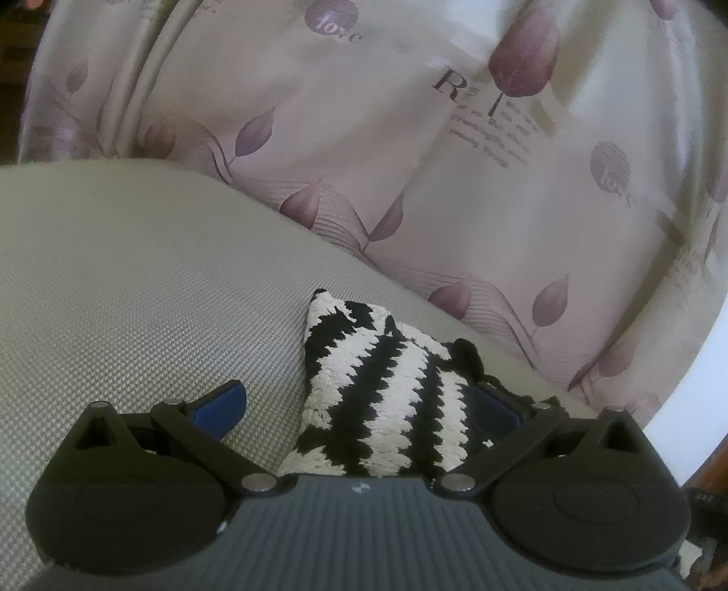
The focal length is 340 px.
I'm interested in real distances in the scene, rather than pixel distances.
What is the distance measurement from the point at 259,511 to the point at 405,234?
422 mm

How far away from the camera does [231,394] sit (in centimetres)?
12.1

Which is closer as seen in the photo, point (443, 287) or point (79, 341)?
point (79, 341)

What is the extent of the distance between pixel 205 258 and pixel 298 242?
0.16 metres

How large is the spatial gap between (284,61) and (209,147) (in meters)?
0.18

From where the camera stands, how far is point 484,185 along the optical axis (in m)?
0.39

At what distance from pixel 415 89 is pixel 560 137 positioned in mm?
207

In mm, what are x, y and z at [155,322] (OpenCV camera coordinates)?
(-122, 13, 176)

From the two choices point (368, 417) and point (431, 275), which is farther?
point (431, 275)

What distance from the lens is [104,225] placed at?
22.0 centimetres

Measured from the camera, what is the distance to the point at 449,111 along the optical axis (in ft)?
1.22

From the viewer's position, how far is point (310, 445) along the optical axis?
0.14 metres

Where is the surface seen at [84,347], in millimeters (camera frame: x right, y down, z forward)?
(-141, 23, 129)

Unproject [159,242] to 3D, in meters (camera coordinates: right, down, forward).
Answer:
(-0.170, -0.050, 0.249)

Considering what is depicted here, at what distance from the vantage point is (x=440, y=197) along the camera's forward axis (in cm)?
41.2

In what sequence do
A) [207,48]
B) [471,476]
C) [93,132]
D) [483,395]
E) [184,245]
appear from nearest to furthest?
[471,476], [483,395], [184,245], [207,48], [93,132]

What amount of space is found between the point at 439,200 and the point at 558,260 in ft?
0.66

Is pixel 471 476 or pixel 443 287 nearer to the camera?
pixel 471 476

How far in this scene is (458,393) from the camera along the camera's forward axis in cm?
25.2

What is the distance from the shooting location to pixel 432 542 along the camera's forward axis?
0.04 metres

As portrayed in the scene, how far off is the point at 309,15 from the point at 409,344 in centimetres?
47.2

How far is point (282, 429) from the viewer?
166 millimetres

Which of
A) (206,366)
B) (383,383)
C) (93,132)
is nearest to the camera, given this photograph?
(206,366)
